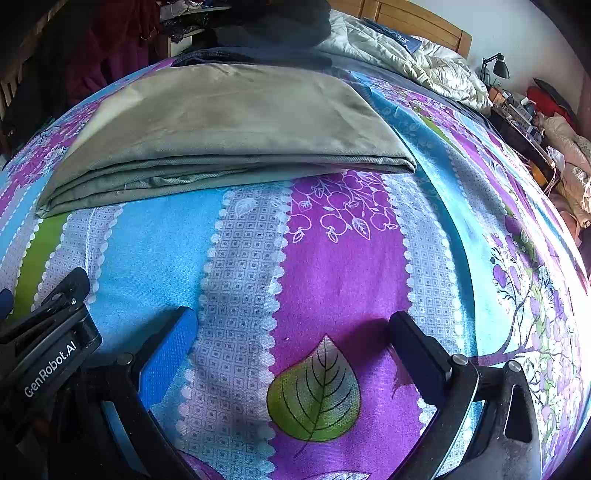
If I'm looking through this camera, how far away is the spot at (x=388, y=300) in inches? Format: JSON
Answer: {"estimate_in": 5.6}
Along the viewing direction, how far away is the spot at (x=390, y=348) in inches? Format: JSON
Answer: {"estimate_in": 4.8}
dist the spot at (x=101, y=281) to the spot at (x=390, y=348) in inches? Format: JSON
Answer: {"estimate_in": 7.9}
